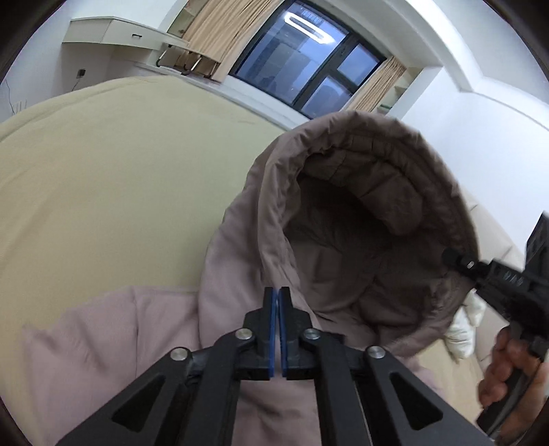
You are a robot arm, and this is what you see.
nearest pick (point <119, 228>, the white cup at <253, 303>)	not in frame
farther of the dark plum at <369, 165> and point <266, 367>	no dark plum in view
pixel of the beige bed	<120, 189>
